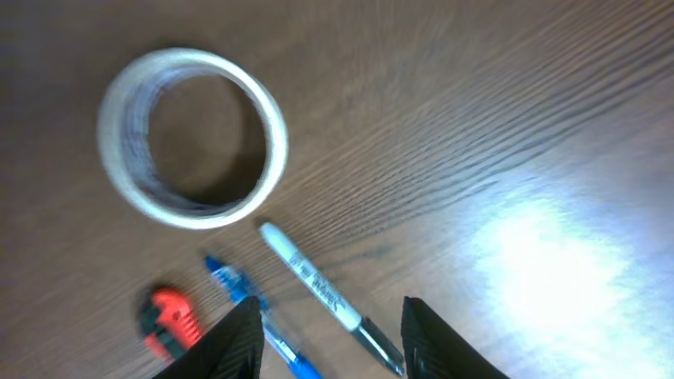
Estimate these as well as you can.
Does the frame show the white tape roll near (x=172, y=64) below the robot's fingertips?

No

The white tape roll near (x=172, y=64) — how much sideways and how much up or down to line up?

0.081m left, then 0.057m up

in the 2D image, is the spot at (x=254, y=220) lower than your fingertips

No

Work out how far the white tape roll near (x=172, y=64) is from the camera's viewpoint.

Approximately 0.169m

